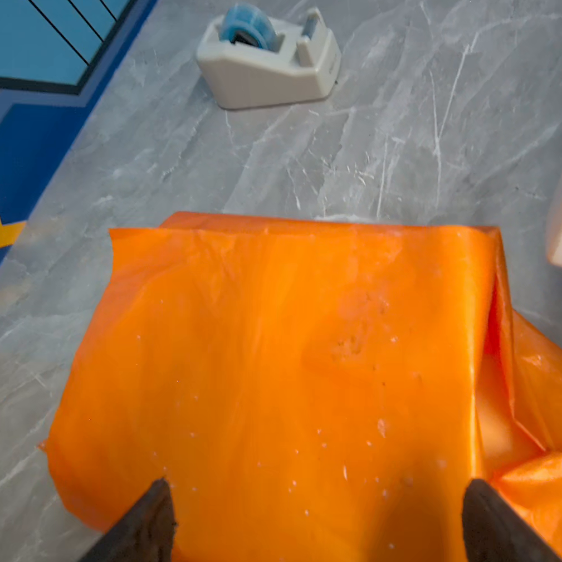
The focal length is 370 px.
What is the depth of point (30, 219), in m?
0.395
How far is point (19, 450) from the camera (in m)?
0.279
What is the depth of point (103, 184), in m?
0.376
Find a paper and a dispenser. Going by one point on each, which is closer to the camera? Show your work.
Paper: pixel (289, 366), depth: about 14.4 cm
Dispenser: pixel (270, 64), depth: about 30.7 cm
Depths: 14.4 < 30.7
Closer: paper
